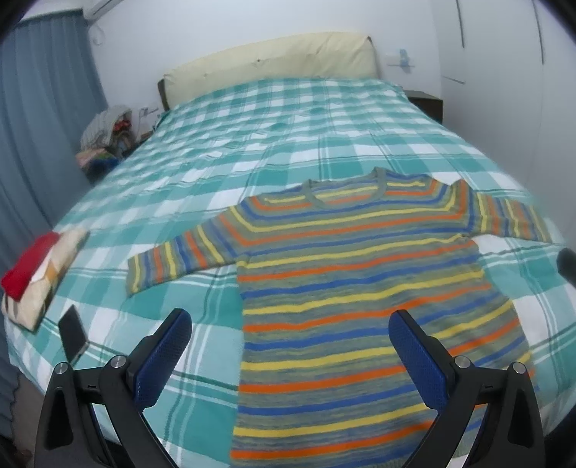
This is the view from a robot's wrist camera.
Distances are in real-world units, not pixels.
### For the log: distance between the spot at pixel (382, 418) and the spot at pixel (325, 240)? Roughly is fine.
About 27 cm

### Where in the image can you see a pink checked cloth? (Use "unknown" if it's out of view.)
unknown

### How far does the camera sit from the spot at pixel (86, 223)? Roughly is fine.
About 64 cm

### Work out how far the bed @ (276, 139) is from the camera's viewpoint. Roughly is fine. (Use "unknown" if it's out of view.)
About 80 cm

### Give a pixel on the cream headboard, and its distance along the optical axis in cm. (Use "unknown" if it's out of view.)
(276, 62), 132 cm

